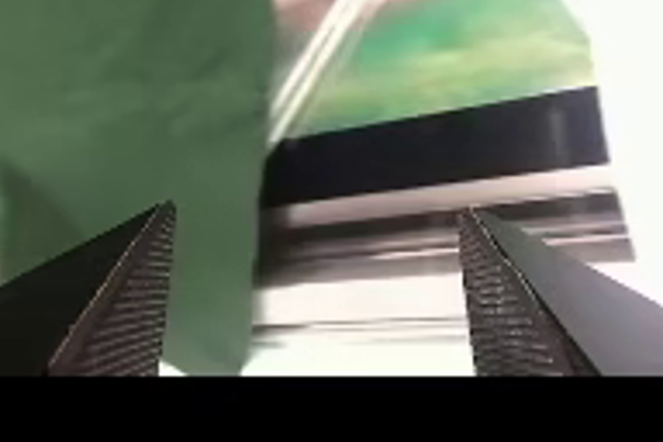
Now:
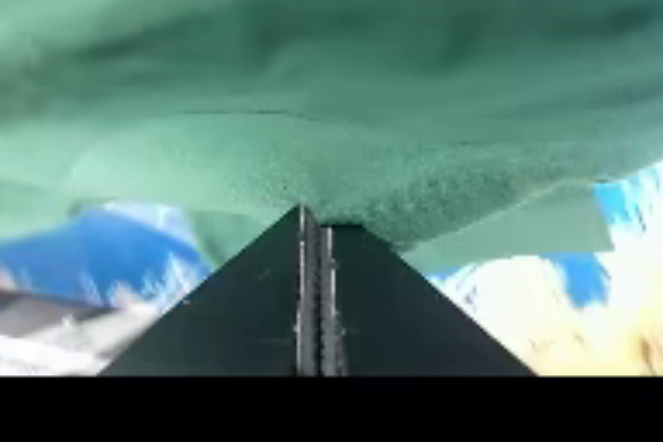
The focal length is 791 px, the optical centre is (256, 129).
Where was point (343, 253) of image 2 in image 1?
on the gripper
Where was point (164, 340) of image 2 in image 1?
on the gripper
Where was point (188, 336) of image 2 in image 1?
on the gripper
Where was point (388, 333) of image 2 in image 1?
on the gripper
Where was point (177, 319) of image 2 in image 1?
on the gripper
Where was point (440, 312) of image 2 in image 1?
on the gripper
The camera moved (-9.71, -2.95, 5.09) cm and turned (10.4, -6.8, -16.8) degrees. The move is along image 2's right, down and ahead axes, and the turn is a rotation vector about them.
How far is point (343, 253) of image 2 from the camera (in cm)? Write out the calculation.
In image 1: it moves with the camera, so can't triangulate
Depth ≈ 14.6 cm
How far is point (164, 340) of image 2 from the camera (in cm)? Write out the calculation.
In image 1: it moves with the camera, so can't triangulate
Depth ≈ 11.1 cm
